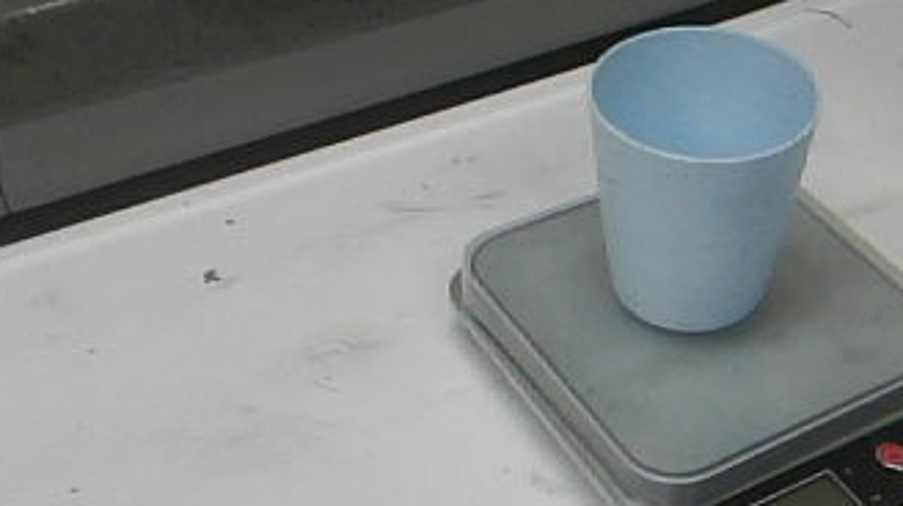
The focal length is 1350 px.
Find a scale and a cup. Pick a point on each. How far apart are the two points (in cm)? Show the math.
Scale: at (805, 460), depth ≈ 45.8 cm
Cup: at (703, 111), depth ≈ 46.4 cm
Difference across the image ≈ 12.4 cm
Depth difference = 46.4 - 45.8 = 0.6 cm
Straight-line distance = sqrt(difference across the image^2 + depth difference^2) = sqrt(12.4^2 + 0.6^2) = 12.4 cm
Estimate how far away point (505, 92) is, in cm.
63.9
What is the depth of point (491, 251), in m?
0.502
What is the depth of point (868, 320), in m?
0.489
